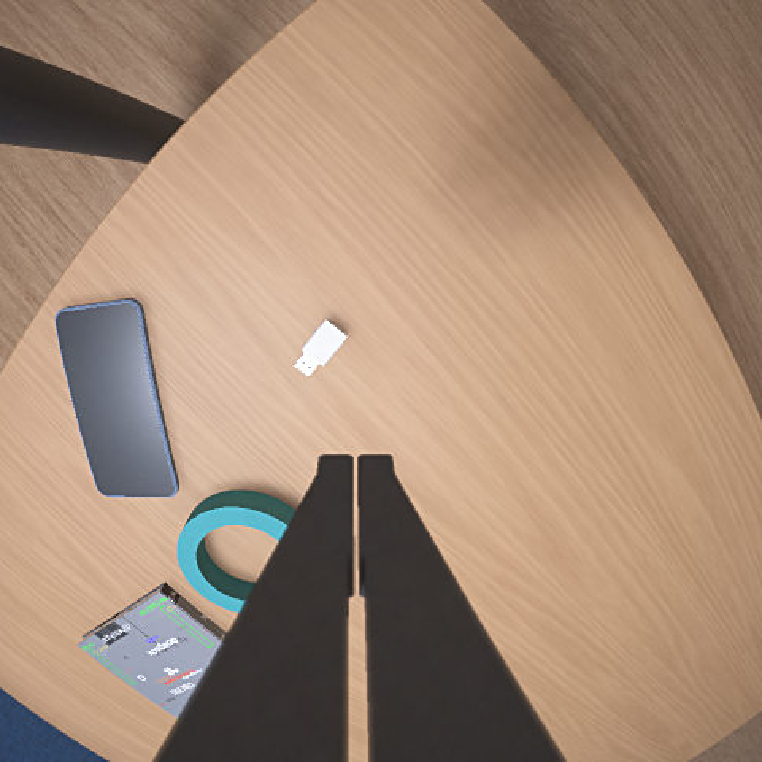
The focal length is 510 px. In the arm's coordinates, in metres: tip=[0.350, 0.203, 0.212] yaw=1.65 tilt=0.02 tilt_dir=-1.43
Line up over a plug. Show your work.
Plug: pixel (321, 346)
Going straight down, the gripper lands at: (361, 313)
Error right in the picture ≈ -0.025 m
Error up in the picture ≈ -0.020 m
Picture right, in the arm's axes = (cos(yaw), sin(yaw)) = (cos(1.65), sin(1.65)) = (-0.079, 0.997)
Picture up, in the arm's axes = (-sin(yaw), cos(yaw)) = (-0.997, -0.079)
Move = error right * picture right + error up * picture up = -0.025 * (-0.079, 0.997) + (-0.020) * (-0.997, -0.079) = (0.022, -0.023) m
New position = tip + move = (0.350, 0.203) + (0.022, -0.023) = (0.372, 0.180) m
Distance to move = sqrt(0.022^2 + (-0.023)^2) = 0.032 m
Lined up before the move (within 0.02 m)? 0.032 >= 0.02, so no
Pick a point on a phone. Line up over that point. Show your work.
Phone: pixel (116, 399)
Going straight down, the gripper lands at: (361, 313)
Error right in the picture ≈ -0.172 m
Error up in the picture ≈ -0.058 m
Picture right, in the arm's axes = (cos(yaw), sin(yaw)) = (cos(1.65), sin(1.65)) = (-0.079, 0.997)
Picture up, in the arm's axes = (-sin(yaw), cos(yaw)) = (-0.997, -0.079)
Move = error right * picture right + error up * picture up = -0.172 * (-0.079, 0.997) + (-0.058) * (-0.997, -0.079) = (0.071, -0.167) m
New position = tip + move = (0.350, 0.203) + (0.071, -0.167) = (0.421, 0.036) m
Distance to move = sqrt(0.071^2 + (-0.167)^2) = 0.181 m
Lined up before the move (within 0.02 m)? 0.181 >= 0.02, so no
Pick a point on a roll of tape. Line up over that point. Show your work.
Roll of tape: pixel (223, 513)
Going straight down, the gripper lands at: (361, 313)
Error right in the picture ≈ -0.096 m
Error up in the picture ≈ -0.137 m
Picture right, in the arm's axes = (cos(yaw), sin(yaw)) = (cos(1.65), sin(1.65)) = (-0.079, 0.997)
Picture up, in the arm's axes = (-sin(yaw), cos(yaw)) = (-0.997, -0.079)
Move = error right * picture right + error up * picture up = -0.096 * (-0.079, 0.997) + (-0.137) * (-0.997, -0.079) = (0.144, -0.085) m
New position = tip + move = (0.350, 0.203) + (0.144, -0.085) = (0.494, 0.118) m
Distance to move = sqrt(0.144^2 + (-0.085)^2) = 0.167 m
Lined up before the move (within 0.02 m)? 0.167 >= 0.02, so no
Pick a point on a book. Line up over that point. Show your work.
Book: pixel (157, 646)
Going straight down, the gripper lands at: (361, 313)
Error right in the picture ≈ -0.191 m
Error up in the picture ≈ -0.308 m
Picture right, in the arm's axes = (cos(yaw), sin(yaw)) = (cos(1.65), sin(1.65)) = (-0.079, 0.997)
Picture up, in the arm's axes = (-sin(yaw), cos(yaw)) = (-0.997, -0.079)
Move = error right * picture right + error up * picture up = -0.191 * (-0.079, 0.997) + (-0.308) * (-0.997, -0.079) = (0.322, -0.166) m
New position = tip + move = (0.350, 0.203) + (0.322, -0.166) = (0.672, 0.037) m
Distance to move = sqrt(0.322^2 + (-0.166)^2) = 0.362 m
Lined up before the move (within 0.02 m)? 0.362 >= 0.02, so no
